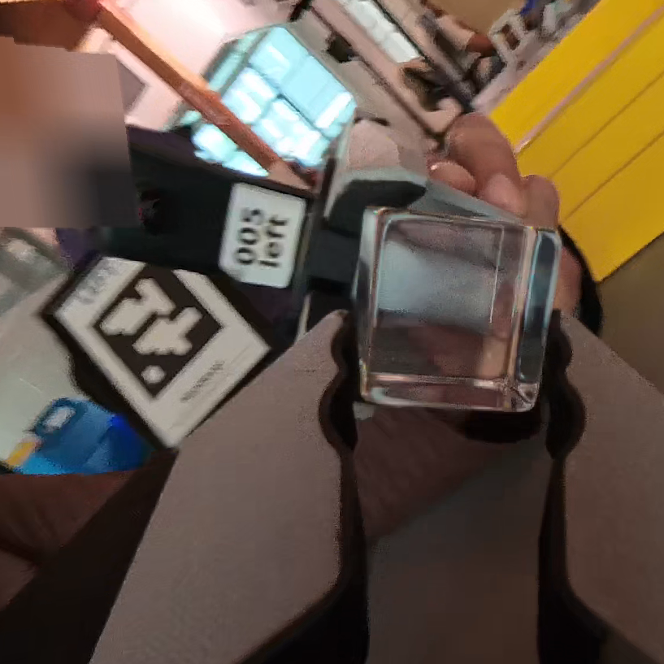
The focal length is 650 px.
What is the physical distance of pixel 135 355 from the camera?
3.179 ft

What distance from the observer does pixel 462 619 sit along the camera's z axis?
0.943ft

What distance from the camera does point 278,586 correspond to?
0.242 feet

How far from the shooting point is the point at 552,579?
0.070m

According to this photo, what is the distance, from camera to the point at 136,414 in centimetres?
96.4
